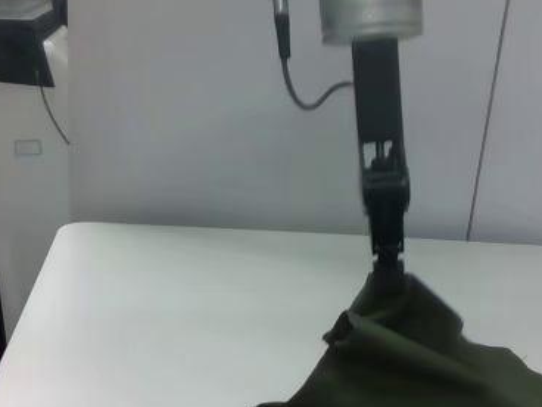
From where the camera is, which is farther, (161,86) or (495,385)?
(161,86)

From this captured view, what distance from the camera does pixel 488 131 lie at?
83.7cm

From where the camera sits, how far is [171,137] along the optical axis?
0.815m

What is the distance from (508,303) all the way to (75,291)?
0.337m

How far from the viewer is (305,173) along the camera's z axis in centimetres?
83.2

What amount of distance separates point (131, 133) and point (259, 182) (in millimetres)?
125

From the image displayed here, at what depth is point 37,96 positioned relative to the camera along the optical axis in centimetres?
161.1

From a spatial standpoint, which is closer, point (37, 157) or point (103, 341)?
point (103, 341)

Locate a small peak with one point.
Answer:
[401,314]

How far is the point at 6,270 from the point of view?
1707 millimetres

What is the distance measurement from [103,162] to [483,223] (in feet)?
1.204

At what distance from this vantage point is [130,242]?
0.775 meters

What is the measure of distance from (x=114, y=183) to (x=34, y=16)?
0.884 m

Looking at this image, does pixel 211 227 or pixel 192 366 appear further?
pixel 211 227

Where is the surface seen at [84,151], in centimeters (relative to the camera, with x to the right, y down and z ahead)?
(-16.9, -4.7, 81.8)

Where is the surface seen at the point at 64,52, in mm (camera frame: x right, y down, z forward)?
(-364, -265, 1599)

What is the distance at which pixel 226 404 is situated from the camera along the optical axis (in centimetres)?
52.1

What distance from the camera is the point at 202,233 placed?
81.2 cm
